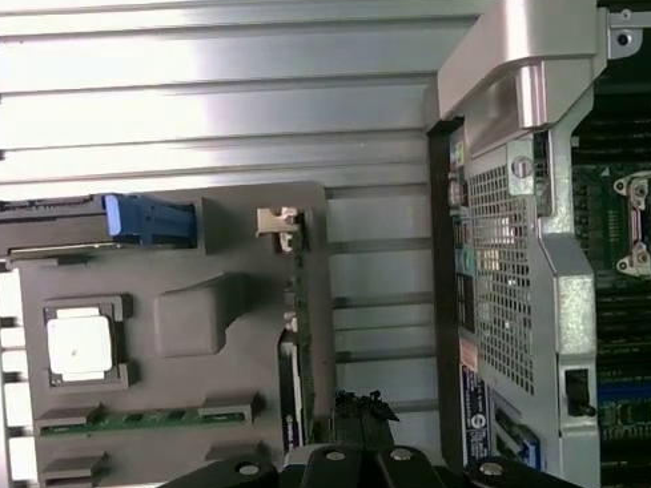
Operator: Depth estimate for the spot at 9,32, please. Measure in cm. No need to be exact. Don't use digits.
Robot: thirty-eight centimetres
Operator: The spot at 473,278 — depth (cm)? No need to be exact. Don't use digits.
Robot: thirty-three centimetres
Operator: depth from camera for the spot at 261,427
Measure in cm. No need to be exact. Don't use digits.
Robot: thirty-seven centimetres
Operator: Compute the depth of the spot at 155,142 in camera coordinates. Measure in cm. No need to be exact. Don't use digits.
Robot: thirty-eight centimetres
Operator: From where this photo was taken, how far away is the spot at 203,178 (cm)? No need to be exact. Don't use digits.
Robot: thirty-eight centimetres
